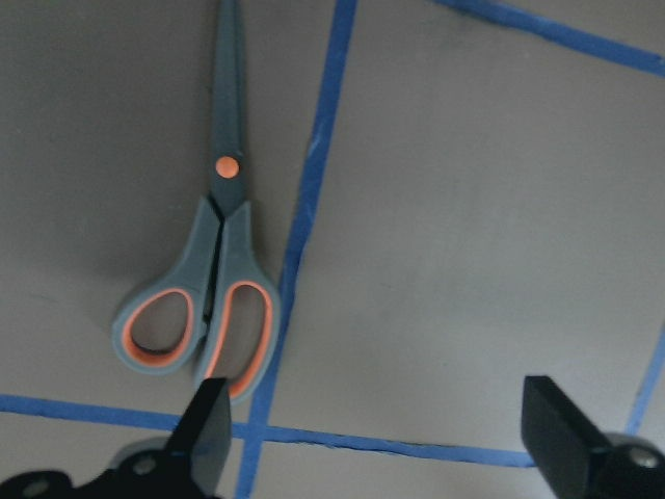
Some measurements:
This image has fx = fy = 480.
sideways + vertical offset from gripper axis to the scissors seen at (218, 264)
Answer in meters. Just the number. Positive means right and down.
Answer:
-0.068, -0.043
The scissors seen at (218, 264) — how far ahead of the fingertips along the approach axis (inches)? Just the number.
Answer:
2.9
